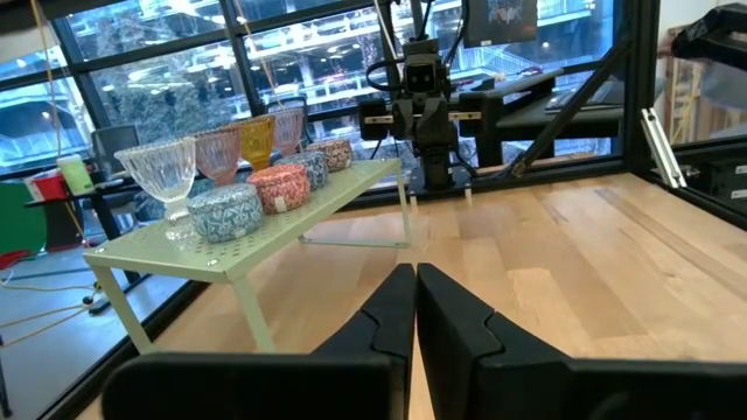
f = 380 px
distance from fingertips to the blue patterned holder at column 224, row 209?
[1] 955 mm
[2] 258 mm
[3] 496 mm

[2]

